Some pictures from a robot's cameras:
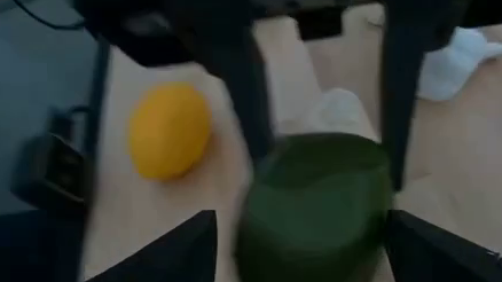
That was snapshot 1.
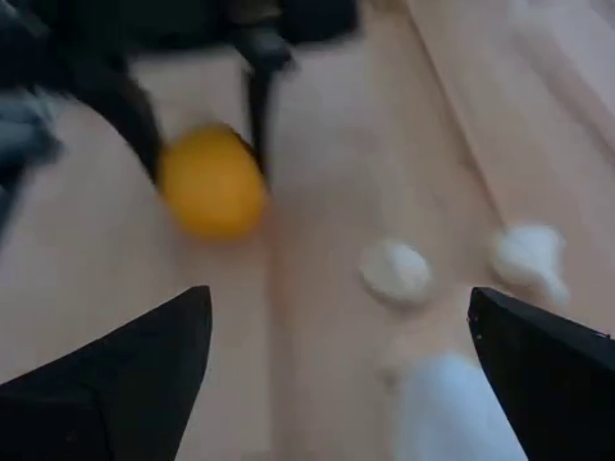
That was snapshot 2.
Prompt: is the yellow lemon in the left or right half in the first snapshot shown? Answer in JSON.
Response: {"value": "left"}

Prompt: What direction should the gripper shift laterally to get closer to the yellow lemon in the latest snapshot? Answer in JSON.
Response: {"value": "left"}

